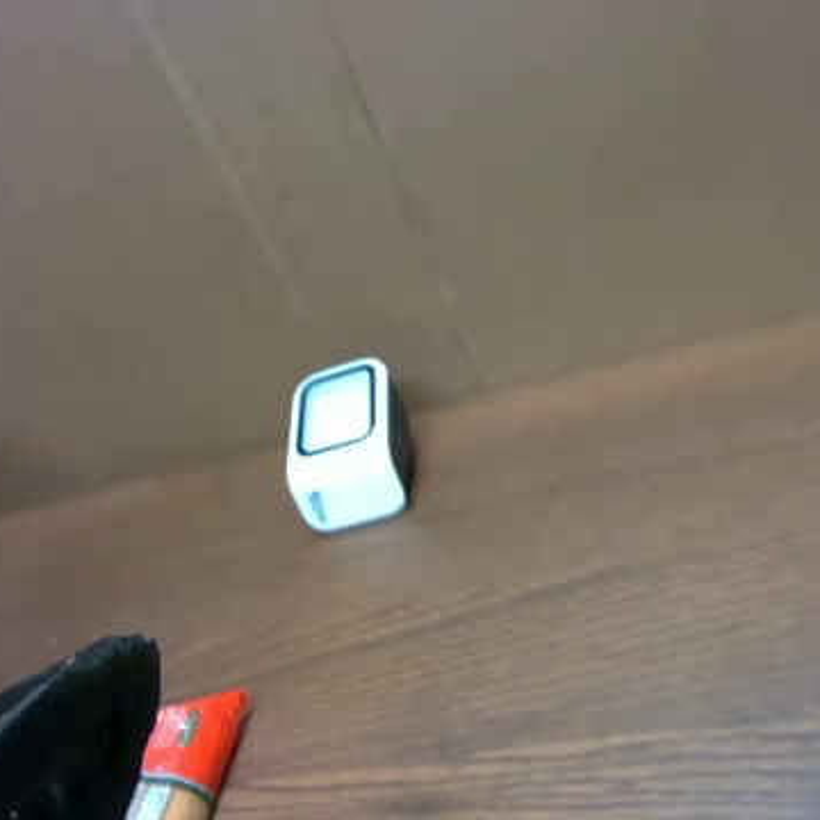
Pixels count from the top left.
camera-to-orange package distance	0.439 m
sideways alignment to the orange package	left by 0.187 m
